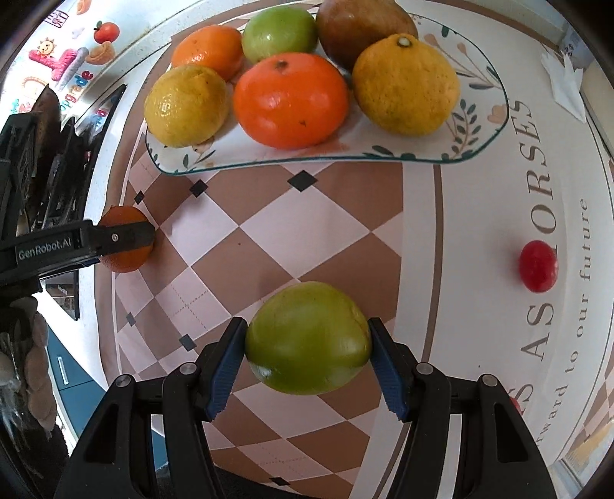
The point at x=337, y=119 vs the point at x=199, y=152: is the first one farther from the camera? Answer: No
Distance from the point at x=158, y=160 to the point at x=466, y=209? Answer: Approx. 21.2cm
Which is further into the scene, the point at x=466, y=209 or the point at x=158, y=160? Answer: The point at x=158, y=160
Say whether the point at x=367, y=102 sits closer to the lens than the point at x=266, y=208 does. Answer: Yes
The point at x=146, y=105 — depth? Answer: Approx. 10.2cm
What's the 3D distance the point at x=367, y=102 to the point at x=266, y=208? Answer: Approx. 8.8cm
